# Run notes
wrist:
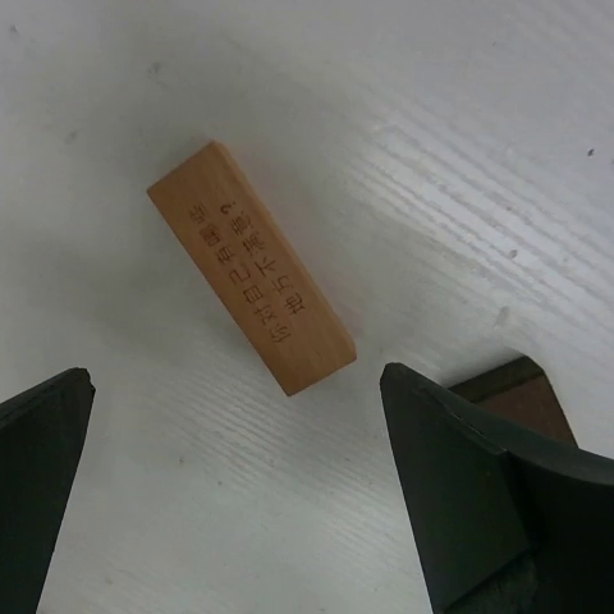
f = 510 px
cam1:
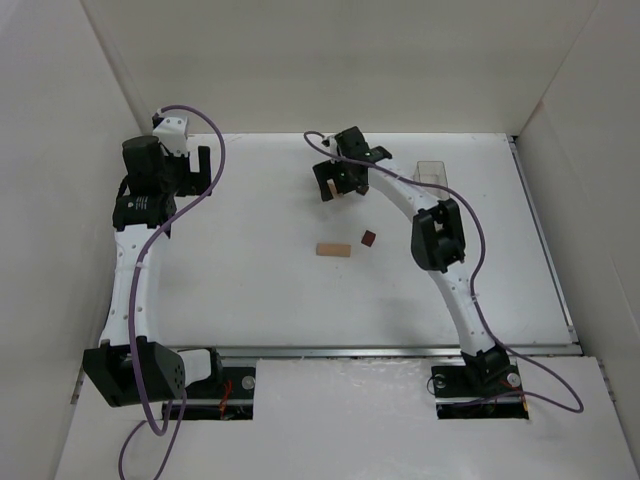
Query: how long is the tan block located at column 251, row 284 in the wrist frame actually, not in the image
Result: Around 7.5 cm.
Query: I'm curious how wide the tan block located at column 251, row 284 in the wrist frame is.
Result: Around 2.6 cm.
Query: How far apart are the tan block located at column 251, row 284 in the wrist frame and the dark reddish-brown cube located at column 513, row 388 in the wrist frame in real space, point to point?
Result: Around 8.2 cm.
